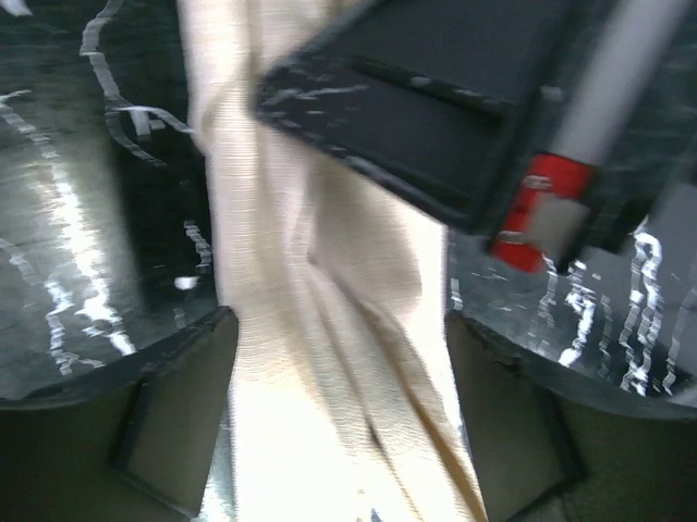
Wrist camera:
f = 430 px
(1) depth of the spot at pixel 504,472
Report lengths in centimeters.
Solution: 9.9 cm
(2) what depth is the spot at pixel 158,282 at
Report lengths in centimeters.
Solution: 15.4 cm
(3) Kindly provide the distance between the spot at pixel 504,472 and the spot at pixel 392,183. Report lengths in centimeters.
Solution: 7.3 cm
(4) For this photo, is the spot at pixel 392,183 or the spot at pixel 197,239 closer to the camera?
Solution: the spot at pixel 392,183
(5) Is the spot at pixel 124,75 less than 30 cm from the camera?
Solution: yes
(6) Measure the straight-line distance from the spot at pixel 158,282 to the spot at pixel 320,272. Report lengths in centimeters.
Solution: 5.9 cm
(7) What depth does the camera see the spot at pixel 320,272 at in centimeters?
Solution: 15.7 cm
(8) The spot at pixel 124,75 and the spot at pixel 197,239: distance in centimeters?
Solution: 5.7 cm
